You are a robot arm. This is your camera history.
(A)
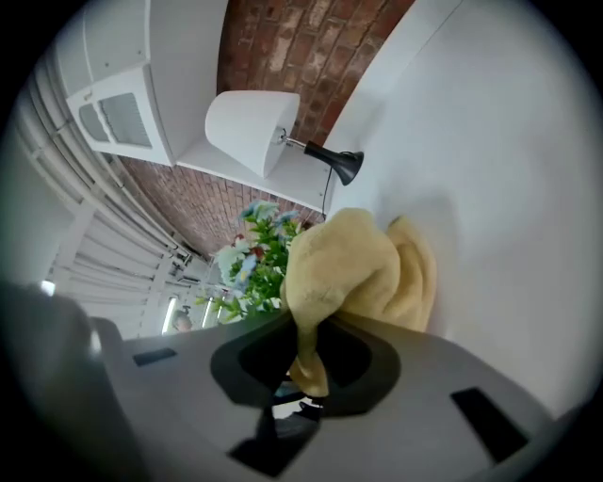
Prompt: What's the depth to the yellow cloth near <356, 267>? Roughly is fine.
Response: 10 cm

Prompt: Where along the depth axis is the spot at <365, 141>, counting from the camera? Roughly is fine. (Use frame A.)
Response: 31 cm

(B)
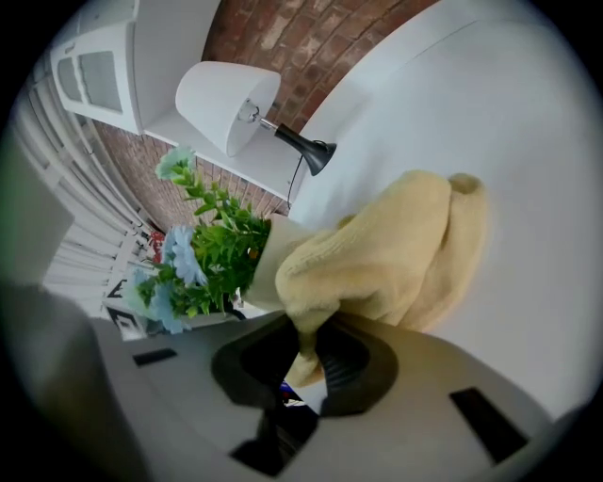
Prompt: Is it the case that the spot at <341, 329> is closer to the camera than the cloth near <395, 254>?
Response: yes

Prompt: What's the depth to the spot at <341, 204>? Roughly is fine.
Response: 20 cm

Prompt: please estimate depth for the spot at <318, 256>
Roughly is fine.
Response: 9 cm

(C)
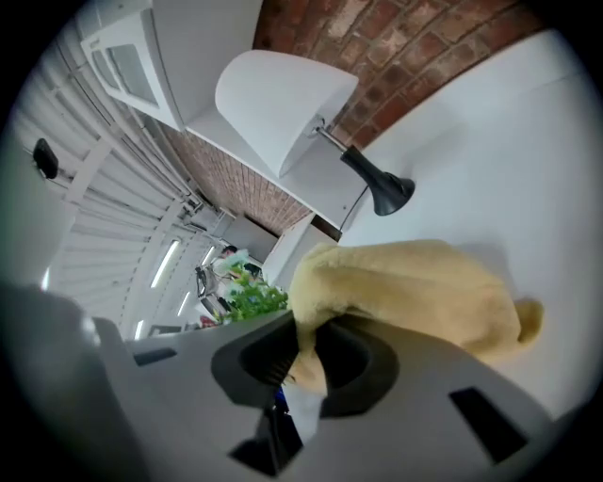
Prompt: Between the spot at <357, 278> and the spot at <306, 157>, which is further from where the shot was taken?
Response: the spot at <306, 157>

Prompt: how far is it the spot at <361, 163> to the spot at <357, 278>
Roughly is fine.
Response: 23 cm

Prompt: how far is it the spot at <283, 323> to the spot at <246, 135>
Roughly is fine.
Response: 27 cm

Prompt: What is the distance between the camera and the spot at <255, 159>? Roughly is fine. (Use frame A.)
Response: 27 cm

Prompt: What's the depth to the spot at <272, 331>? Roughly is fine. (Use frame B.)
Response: 7 cm

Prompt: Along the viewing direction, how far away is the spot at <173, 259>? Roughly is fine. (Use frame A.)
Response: 203 cm

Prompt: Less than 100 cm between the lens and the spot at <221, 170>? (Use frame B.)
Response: yes

